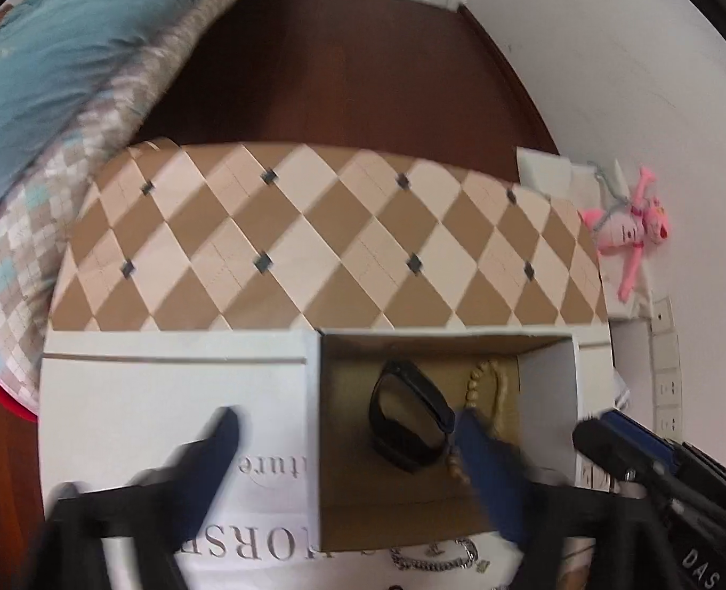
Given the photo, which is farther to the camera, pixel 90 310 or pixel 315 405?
pixel 90 310

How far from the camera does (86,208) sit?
23.2 cm

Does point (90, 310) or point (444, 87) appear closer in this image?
point (90, 310)

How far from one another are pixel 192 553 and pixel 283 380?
16.1cm

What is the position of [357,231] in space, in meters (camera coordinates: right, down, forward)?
(-0.004, -0.053, 0.268)

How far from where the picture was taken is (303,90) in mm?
933

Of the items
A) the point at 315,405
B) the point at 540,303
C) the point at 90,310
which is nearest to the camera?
the point at 315,405

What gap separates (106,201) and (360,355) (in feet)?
0.93

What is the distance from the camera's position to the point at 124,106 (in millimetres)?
298

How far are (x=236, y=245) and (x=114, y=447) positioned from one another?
0.19m

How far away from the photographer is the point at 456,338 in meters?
0.18

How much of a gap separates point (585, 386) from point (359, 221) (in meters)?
0.27

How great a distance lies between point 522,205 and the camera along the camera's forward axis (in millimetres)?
315

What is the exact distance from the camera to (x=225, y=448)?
3.60 inches

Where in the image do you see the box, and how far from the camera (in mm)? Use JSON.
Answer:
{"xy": [312, 429], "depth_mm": 149}

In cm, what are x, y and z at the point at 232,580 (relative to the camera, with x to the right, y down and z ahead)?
(-9.7, 21.4, 16.2)

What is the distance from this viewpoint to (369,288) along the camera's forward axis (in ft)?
0.83

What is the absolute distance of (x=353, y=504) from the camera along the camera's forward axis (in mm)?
200
